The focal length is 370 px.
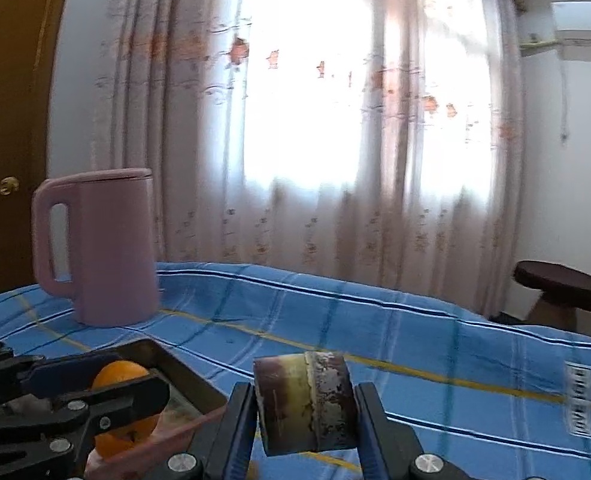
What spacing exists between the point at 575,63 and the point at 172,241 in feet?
8.672

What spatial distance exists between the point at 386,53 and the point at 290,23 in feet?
1.369

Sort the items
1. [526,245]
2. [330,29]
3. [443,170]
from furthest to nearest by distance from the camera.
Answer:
[526,245]
[443,170]
[330,29]

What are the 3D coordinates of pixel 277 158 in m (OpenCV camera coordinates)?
(-0.064, -0.292, 1.289)

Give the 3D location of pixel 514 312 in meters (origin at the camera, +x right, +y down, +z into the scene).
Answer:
(1.514, 0.448, 2.186)

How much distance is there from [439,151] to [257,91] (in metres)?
1.000

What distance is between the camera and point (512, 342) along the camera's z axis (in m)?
0.342

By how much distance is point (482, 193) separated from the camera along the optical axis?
193.7cm

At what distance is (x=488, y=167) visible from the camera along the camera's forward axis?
6.358ft

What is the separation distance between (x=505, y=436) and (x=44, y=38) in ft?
4.637

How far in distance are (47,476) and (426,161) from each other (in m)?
1.779

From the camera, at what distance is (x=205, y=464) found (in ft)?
0.236

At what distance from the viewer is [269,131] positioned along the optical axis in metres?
1.224

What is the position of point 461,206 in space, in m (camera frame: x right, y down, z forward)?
(0.931, -0.215, 1.924)

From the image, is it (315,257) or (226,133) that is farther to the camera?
(315,257)

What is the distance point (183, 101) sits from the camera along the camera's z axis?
105.0 cm

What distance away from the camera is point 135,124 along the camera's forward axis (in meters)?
0.964

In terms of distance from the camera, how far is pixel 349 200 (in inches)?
58.59

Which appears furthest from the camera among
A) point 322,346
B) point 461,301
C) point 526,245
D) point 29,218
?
point 526,245

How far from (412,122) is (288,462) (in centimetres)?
156.5

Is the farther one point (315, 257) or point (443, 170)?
point (443, 170)

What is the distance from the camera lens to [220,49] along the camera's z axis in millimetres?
1090

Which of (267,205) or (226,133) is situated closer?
(226,133)
